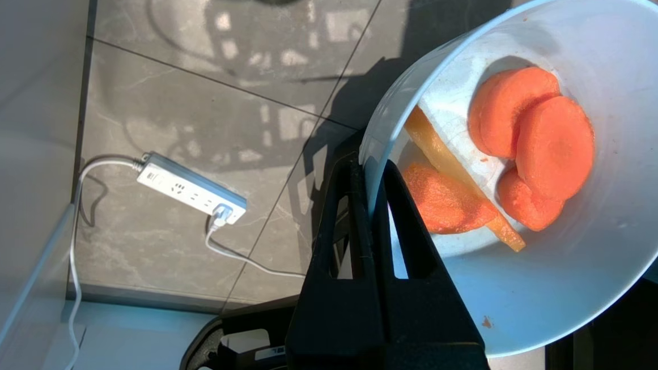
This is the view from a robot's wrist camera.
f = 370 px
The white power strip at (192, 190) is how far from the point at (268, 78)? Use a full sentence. As the crow flies, the point at (268, 78) to the white power strip at (192, 190) is 0.260 m.
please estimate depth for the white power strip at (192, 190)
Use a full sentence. In this image, the depth of the white power strip at (192, 190) is roughly 0.691 m.
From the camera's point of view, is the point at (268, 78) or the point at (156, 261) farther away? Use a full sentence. Between the point at (156, 261) and the point at (268, 78), the object deeper in the scene is the point at (156, 261).
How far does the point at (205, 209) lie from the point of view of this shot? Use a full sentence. The depth of the point at (205, 209) is 0.724 m.
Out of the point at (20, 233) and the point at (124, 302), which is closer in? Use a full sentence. Between the point at (20, 233) and the point at (124, 302), the one more in the foreground is the point at (20, 233).
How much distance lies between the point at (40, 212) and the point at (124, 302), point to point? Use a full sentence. Measured point to point, the point at (40, 212) and the point at (124, 302) are 0.561 m apart.
